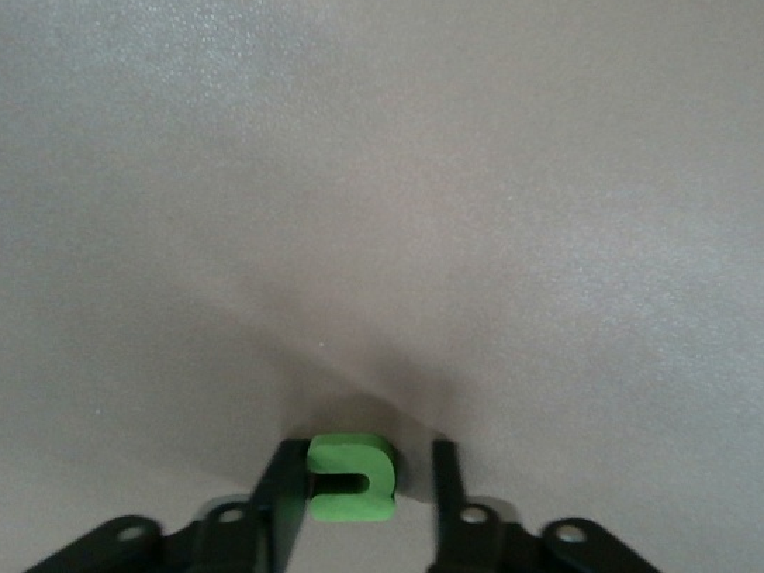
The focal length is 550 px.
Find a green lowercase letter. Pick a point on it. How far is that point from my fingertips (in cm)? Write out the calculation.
Where the fingertips would meet: pixel (368, 492), depth ≈ 16.4 cm
Green lowercase letter: pixel (353, 473), depth ≈ 15.3 cm
Ahead = object depth - fingertip depth = 15.3 - 16.4 = -1.1 cm
Right of the fingertips ≈ -0.3 cm
Down from the fingertips ≈ -1.0 cm
Straight-line distance = √(ahead² + right² + down²) = √((-1.1)² + (-0.3)² + (-1.0)²) = 1.5 cm
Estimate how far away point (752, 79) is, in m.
0.139
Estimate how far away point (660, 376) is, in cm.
15.2
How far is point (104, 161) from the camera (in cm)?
14.1
